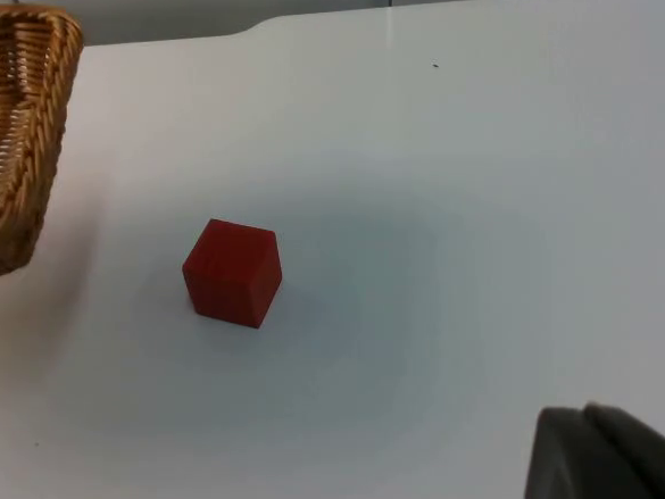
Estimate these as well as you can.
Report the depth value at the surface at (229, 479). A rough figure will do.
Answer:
411 millimeters
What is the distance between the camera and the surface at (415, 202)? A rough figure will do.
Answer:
561 millimeters
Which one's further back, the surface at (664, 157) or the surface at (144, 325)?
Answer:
the surface at (664, 157)
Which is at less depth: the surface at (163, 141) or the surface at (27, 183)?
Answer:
the surface at (27, 183)
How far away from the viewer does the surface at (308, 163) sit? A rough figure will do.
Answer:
602 millimeters
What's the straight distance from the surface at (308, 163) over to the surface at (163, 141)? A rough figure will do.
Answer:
139 millimeters
